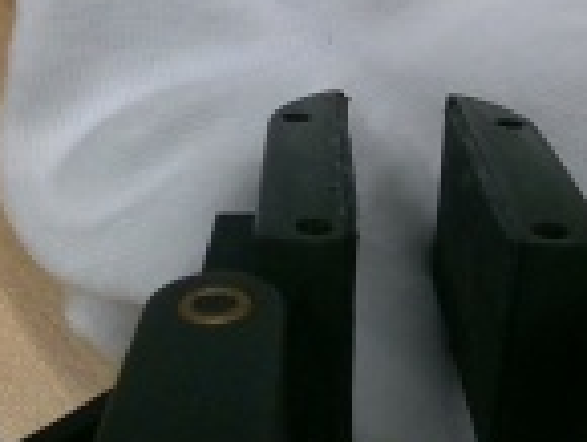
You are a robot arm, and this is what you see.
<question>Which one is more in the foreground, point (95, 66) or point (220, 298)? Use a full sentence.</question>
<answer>From the camera's viewpoint, the closer of point (95, 66) and point (220, 298) is point (220, 298).</answer>
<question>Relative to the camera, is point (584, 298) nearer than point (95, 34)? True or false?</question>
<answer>True.</answer>
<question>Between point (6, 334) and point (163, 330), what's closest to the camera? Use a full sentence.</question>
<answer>Of point (6, 334) and point (163, 330), nearest the camera position is point (163, 330).</answer>
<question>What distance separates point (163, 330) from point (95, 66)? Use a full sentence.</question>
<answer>The Euclidean distance from point (163, 330) to point (95, 66) measures 5.4 cm.</answer>
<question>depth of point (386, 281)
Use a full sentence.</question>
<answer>The depth of point (386, 281) is 9.8 cm.</answer>
